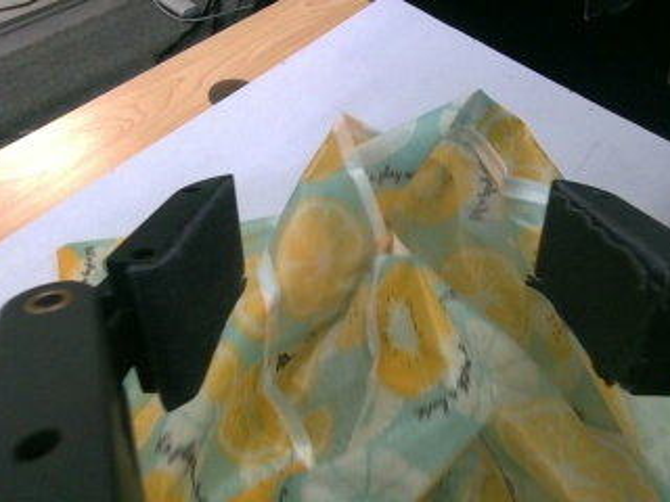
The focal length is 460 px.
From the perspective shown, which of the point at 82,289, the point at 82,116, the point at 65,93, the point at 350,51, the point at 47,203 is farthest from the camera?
the point at 65,93

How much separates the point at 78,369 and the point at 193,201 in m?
0.046

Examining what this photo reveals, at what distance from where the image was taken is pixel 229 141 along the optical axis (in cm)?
39.1

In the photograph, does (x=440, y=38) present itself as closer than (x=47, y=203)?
No

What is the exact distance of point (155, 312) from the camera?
0.261 feet

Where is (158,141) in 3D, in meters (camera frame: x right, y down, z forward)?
(-0.146, -0.091, 0.384)

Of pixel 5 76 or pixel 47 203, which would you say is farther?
pixel 5 76

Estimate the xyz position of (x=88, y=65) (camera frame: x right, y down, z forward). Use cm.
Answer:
(-69.9, -52.8, 132.7)

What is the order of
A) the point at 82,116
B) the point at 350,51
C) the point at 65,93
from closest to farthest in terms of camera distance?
the point at 82,116, the point at 350,51, the point at 65,93

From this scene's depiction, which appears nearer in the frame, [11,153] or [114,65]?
[11,153]

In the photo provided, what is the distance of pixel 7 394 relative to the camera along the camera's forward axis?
0.056 m

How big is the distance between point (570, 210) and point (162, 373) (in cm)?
8.8

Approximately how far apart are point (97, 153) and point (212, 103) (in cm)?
11.2

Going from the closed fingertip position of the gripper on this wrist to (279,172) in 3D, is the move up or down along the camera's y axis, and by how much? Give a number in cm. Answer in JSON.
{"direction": "up", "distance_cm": 6.0}

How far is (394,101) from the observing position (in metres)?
0.442

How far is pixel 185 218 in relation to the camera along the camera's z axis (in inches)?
3.60

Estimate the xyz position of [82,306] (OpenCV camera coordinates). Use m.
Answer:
(-0.039, 0.009, 0.072)

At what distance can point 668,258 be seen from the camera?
0.071 m

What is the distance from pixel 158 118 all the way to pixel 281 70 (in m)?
0.126

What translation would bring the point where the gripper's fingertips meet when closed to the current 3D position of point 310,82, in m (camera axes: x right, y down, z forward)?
(-0.034, -0.160, 0.337)

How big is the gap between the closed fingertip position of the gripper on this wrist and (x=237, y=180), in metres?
0.280

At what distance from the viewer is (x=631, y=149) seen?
442 mm

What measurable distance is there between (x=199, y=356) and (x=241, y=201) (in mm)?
274

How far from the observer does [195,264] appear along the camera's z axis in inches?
3.50

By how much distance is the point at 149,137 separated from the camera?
40.9cm

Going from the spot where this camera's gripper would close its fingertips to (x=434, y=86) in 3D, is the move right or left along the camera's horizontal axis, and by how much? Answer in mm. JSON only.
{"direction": "right", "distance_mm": 92}

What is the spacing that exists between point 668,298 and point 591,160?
0.419 meters
